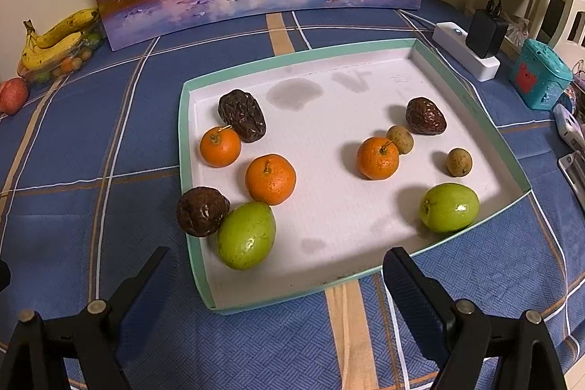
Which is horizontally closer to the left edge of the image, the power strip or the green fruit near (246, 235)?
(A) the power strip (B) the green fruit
B
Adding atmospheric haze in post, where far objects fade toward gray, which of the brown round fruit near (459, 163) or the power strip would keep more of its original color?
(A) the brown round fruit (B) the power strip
A
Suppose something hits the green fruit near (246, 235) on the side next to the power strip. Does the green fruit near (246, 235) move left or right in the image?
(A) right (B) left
B
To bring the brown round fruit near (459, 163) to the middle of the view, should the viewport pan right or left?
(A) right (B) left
A
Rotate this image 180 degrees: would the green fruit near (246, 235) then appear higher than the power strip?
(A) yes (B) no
A
